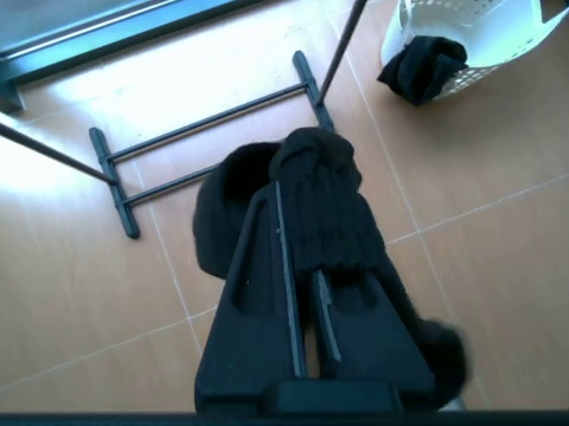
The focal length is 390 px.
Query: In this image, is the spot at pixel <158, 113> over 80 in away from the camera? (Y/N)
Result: N.
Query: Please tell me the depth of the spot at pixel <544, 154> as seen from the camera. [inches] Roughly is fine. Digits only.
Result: 55
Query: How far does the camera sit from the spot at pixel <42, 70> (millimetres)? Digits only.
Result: 1239
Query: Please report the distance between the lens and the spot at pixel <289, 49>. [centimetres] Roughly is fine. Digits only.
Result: 135
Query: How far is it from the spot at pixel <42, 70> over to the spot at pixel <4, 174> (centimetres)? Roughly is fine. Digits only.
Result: 38
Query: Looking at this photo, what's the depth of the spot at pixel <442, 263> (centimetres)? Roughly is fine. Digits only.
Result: 133
